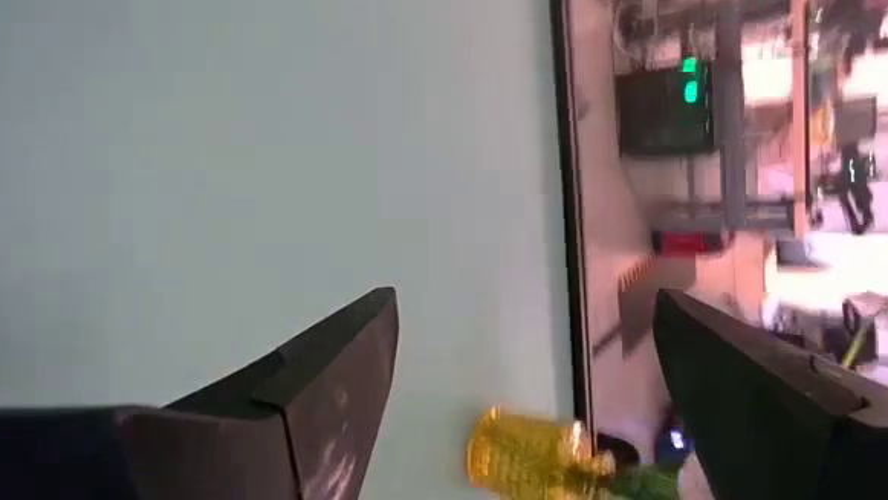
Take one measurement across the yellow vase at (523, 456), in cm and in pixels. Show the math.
Physical size ≈ 11.2 cm
Edges: (468, 446), (612, 473)
Size in pixels = √((612 - 468)² + (473 - 446)²) = 147 px
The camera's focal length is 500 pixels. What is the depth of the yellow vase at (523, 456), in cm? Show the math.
Depth = focal length · physical size / size in pixels = 500 · 11.2 / 147 = 38.1 cm
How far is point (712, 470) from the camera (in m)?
0.082
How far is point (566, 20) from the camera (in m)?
0.479
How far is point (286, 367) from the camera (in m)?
0.068
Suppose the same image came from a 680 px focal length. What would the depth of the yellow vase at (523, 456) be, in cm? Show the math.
Depth = focal length · physical size / size in pixels = 680 · 11.2 / 147 = 51.8 cm
